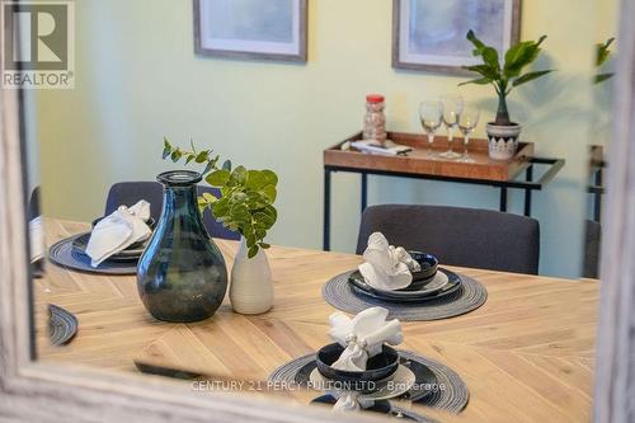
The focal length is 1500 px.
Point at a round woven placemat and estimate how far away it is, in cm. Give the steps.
Position in the image: (434, 399)
Edges: (277, 369), (467, 391)
Apparent size = √((467 − 277)² + (391 − 369)²) = 191 px
Actual size ≈ 35.4 cm
Depth = focal length × actual size / apparent size = 1500 × 35.4 / 191 = 278.0 cm
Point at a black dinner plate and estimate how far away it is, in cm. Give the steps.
Position in the image: (414, 366)
Edges: (296, 372), (437, 381)
Apparent size = √((437 − 296)² + (381 − 372)²) = 141 px
Actual size ≈ 26.9 cm
Depth = focal length × actual size / apparent size = 1500 × 26.9 / 141 = 286.2 cm
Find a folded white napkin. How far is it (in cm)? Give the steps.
Position in the image: (362, 335)
Edges: (332, 365), (398, 320)
Apparent size = √((398 − 332)² + (365 − 320)²) = 80 px
Actual size ≈ 15.5 cm
Depth = focal length × actual size / apparent size = 1500 × 15.5 / 80 = 290.6 cm
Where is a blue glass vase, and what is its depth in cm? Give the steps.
Position in the image: (180, 258)
Edges: (179, 170), (183, 322)
Apparent size = √((183 − 179)² + (322 − 170)²) = 152 px
Actual size ≈ 32.9 cm
Depth = focal length × actual size / apparent size = 1500 × 32.9 / 152 = 324.7 cm
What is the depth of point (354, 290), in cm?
349.6
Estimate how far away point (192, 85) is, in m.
3.96
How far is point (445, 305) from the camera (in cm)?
343.3
